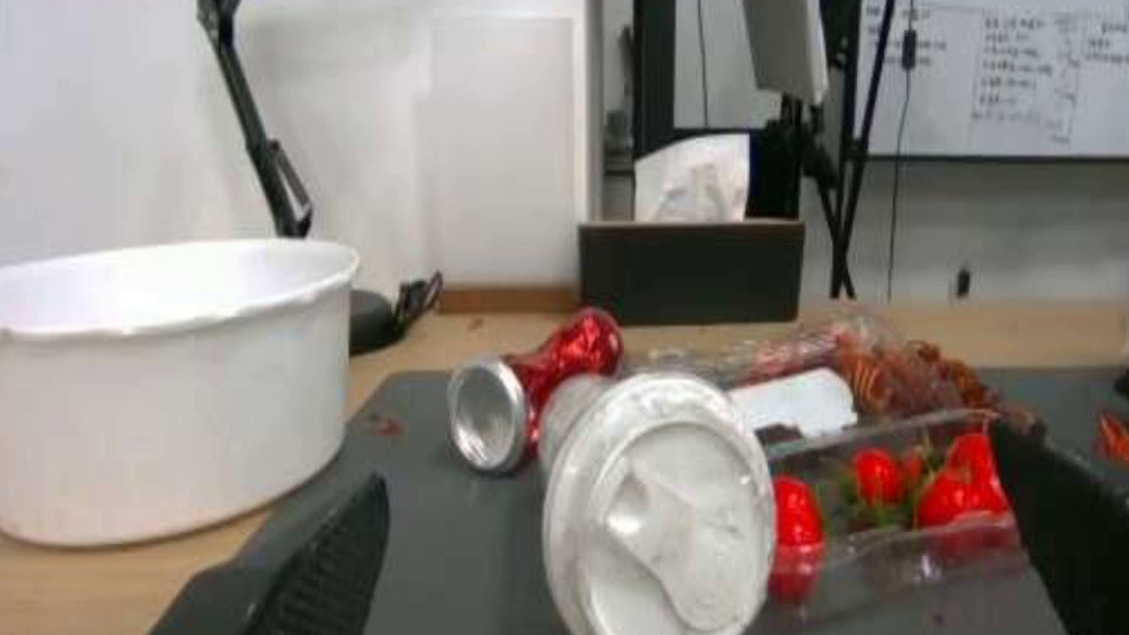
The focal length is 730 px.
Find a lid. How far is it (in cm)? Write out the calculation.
Pixel: (660, 499)
Opposite edges: (544, 528), (772, 528)
Apparent size = 772 - 544 = 228 px
Physical size ≈ 8.8 cm
Distance = focal length × physical size / apparent size = 730 × 8.8 / 228 = 28.2 cm
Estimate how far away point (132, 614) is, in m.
0.345
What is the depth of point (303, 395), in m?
0.414
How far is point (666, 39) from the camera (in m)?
0.929
